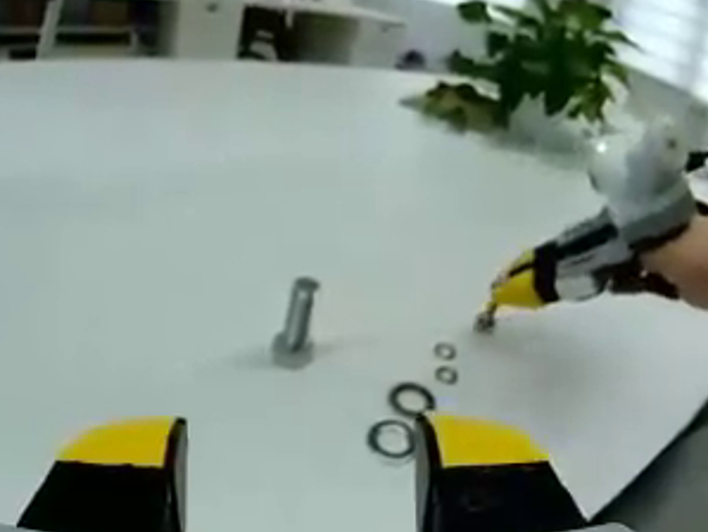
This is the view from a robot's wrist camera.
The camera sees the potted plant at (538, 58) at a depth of 893 millimetres.
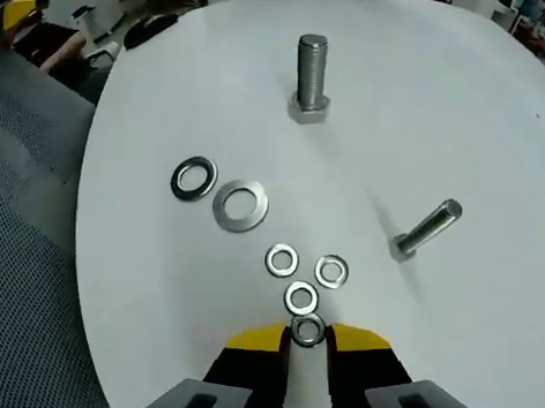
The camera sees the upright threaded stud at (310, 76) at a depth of 149 millimetres.
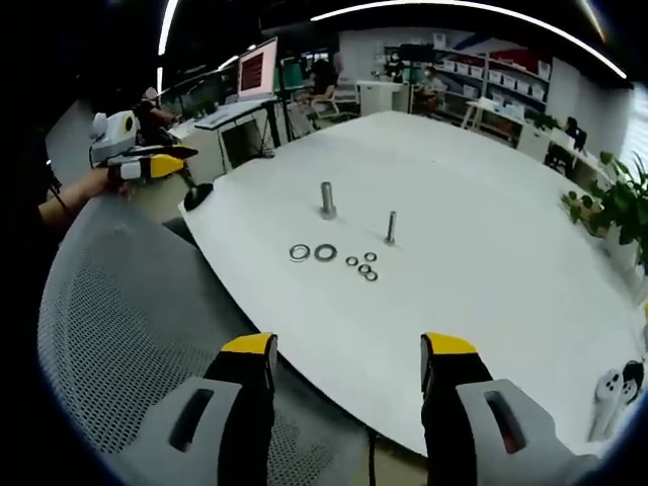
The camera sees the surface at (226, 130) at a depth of 1733 millimetres.
